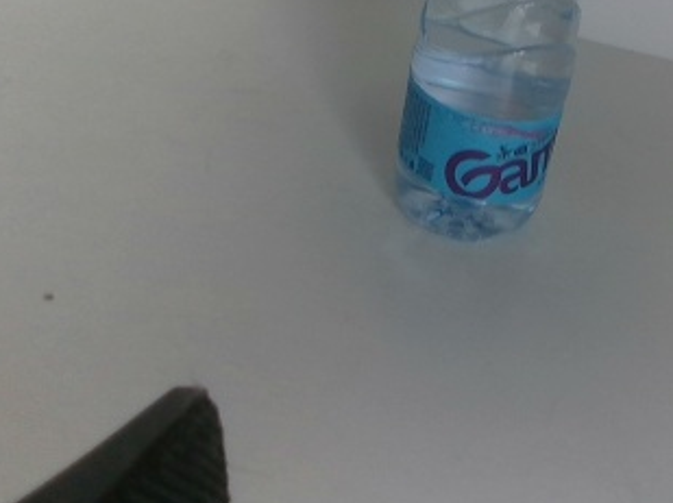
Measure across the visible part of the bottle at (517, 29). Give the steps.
Physical size ≈ 6.3 cm
Opposite edges: (421, 10), (577, 42)
Size in the image = √((577 − 421)² + (42 − 10)²) = 159 px
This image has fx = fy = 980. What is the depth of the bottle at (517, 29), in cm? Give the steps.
Distance = focal length × physical size ÷ size in the image = 980 × 6.3 ÷ 159 = 38.8 cm
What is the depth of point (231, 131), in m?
0.466
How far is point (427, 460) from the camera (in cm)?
31.3
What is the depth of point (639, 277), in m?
0.426
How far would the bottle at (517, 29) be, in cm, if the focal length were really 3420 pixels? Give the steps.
Distance = focal length × physical size ÷ size in the image = 3420 × 6.3 ÷ 159 = 135.5 cm
